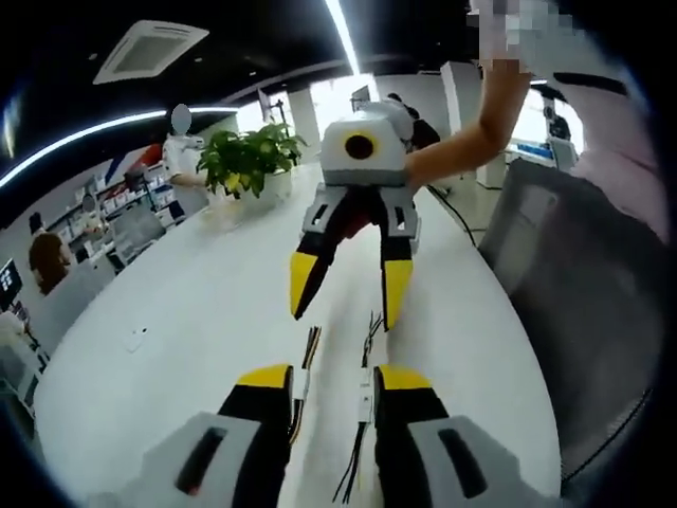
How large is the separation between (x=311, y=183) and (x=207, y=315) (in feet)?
2.725

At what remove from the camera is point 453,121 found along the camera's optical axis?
3.967m

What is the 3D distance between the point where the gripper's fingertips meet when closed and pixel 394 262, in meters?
0.074

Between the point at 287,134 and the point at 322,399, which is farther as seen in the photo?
the point at 287,134

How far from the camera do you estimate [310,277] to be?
166 millimetres

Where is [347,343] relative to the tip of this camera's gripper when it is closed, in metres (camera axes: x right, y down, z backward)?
(0.015, 0.038, -0.108)

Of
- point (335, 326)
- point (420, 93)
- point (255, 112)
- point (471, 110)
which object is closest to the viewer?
point (335, 326)

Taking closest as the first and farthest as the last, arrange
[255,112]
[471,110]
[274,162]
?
[274,162]
[471,110]
[255,112]

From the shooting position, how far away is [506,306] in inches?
8.54

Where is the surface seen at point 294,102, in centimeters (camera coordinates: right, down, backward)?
(-106.0, -409.1, -455.3)

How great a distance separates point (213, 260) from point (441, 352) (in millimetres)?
505

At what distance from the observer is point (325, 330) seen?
254 millimetres

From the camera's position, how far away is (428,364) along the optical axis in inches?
7.40

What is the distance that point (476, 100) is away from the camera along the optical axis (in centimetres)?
321.3

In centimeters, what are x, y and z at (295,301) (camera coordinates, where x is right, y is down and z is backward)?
(-3.0, 2.9, -16.2)

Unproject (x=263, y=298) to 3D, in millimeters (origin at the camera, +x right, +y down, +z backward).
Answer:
(-110, 56, -325)

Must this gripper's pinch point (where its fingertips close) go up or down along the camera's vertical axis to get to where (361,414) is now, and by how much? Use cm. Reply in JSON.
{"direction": "down", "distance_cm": 8.0}

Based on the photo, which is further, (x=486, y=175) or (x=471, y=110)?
(x=471, y=110)

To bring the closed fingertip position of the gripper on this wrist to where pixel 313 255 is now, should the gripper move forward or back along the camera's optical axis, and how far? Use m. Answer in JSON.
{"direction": "forward", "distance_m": 0.048}

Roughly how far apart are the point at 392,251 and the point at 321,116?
578.5 centimetres

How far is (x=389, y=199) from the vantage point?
0.627 feet

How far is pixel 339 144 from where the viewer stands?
170 millimetres

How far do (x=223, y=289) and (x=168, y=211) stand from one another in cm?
340.3

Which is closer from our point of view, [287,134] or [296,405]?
[296,405]

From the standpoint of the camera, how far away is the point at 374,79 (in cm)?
400.7

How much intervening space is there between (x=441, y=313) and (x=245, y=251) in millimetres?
426

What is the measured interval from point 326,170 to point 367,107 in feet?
0.259
